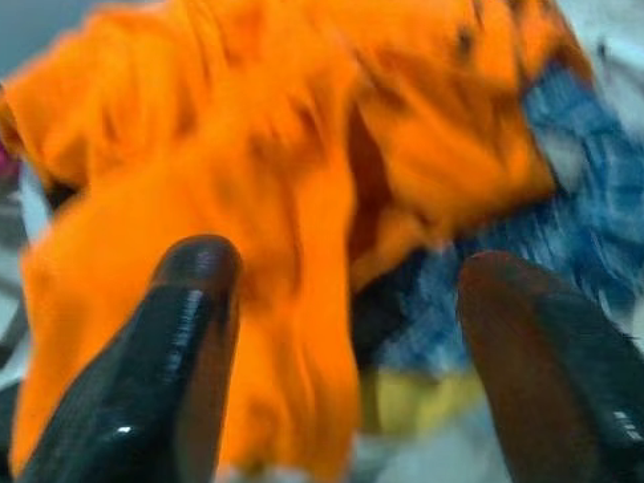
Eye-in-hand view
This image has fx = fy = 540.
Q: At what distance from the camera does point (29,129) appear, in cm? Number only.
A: 26.5
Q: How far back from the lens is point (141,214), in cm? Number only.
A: 18.9
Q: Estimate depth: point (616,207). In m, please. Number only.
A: 0.209
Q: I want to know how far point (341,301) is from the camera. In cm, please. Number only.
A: 18.4
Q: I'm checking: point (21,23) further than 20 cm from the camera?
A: Yes.
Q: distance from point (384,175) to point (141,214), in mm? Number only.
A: 95
